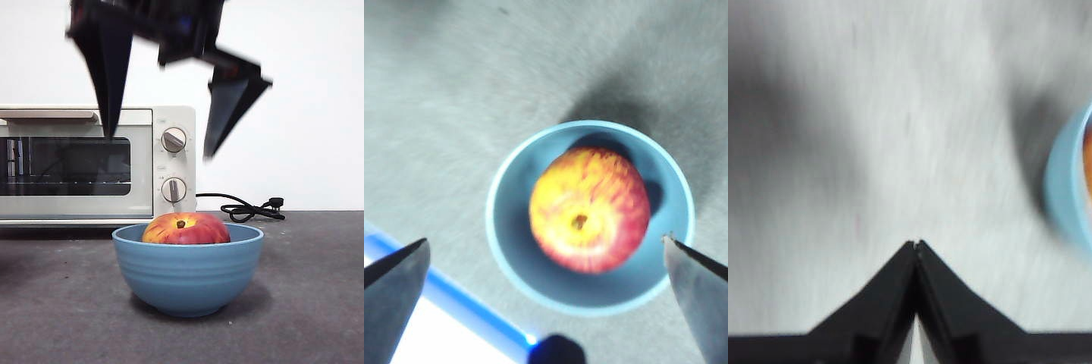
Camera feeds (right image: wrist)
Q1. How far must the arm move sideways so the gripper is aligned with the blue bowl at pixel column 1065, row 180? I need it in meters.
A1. 0.084 meters right

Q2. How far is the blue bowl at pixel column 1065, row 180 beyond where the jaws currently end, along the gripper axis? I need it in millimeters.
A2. 100 millimeters

